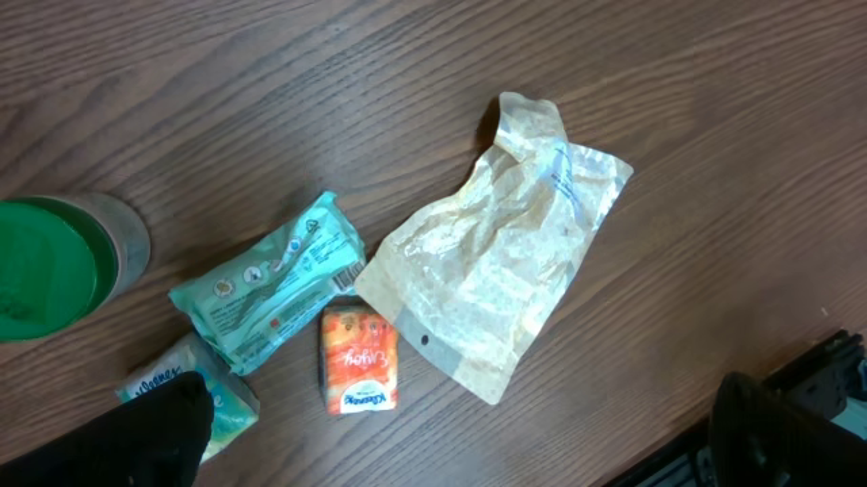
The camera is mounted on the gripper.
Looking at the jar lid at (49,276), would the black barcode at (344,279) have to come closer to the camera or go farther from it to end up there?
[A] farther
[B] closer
[B]
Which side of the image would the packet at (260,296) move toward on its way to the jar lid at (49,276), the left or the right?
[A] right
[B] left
[B]
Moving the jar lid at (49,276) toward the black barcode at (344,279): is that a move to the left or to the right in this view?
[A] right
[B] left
[A]
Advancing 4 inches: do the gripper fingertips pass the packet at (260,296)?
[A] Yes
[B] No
[B]
